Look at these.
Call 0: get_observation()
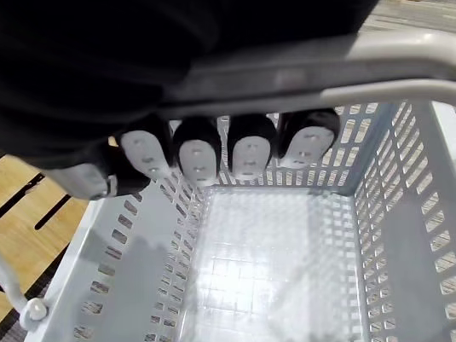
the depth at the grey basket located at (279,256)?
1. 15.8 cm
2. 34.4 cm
2. 34.4 cm

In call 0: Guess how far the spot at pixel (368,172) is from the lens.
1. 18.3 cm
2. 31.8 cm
2. 31.8 cm

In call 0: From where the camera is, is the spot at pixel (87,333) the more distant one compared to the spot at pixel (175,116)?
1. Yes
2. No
1. Yes

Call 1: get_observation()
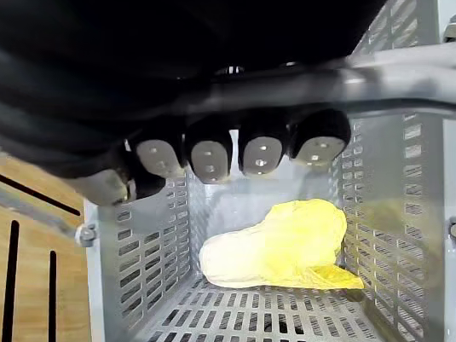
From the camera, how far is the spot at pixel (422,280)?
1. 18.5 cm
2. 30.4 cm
1. 18.5 cm

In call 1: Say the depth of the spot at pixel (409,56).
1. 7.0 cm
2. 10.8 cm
1. 7.0 cm

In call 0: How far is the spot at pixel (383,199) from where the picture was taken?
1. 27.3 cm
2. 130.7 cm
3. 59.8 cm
1. 27.3 cm

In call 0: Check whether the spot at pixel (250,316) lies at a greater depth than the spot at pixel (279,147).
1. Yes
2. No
1. Yes

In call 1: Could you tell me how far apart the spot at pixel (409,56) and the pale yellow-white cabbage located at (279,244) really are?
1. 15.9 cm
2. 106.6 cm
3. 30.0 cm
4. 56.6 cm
3. 30.0 cm

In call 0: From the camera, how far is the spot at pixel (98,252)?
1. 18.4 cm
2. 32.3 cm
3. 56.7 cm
1. 18.4 cm

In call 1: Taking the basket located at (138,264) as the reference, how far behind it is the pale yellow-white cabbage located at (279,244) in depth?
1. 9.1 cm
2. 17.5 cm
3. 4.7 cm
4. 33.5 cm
1. 9.1 cm

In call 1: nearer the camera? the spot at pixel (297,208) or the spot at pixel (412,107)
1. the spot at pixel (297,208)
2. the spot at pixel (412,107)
2. the spot at pixel (412,107)

